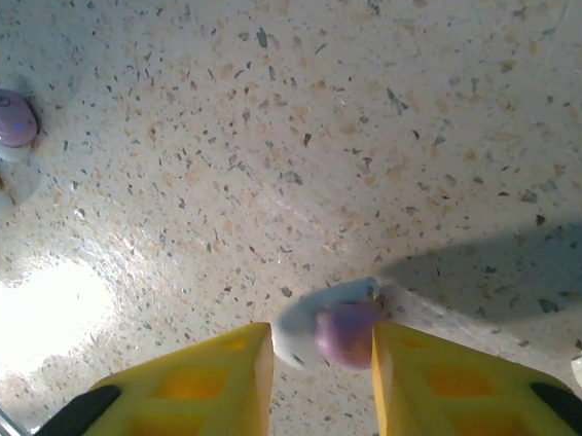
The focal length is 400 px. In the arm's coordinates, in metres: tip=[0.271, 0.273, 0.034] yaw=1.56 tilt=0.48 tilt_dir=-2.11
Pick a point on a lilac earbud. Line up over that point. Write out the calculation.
Lilac earbud: at (348, 339)
Where the gripper would land: (329, 333)
Error right in the image ≈ 0.005 m
Error up in the image ≈ 0.000 m
Image right, in the arm's axes = (cos(yaw), sin(yaw)) = (cos(1.56), sin(1.56)) = (0.011, 1.000)
Image up, in the arm's axes = (-sin(yaw), cos(yaw)) = (-1.000, 0.011)
Move = error right × image right + error up × image up = 0.005 × (0.011, 1.000) + 0.000 × (-1.000, 0.011) = (0.000, 0.005) m
Goal = tip + move = (0.271, 0.273) + (0.000, 0.005) = (0.271, 0.278) m
Distance to move = √(0.000² + 0.005²) = 0.005 m
Lined up before moving (within 0.02 m)? 0.005 < 0.02, so yes
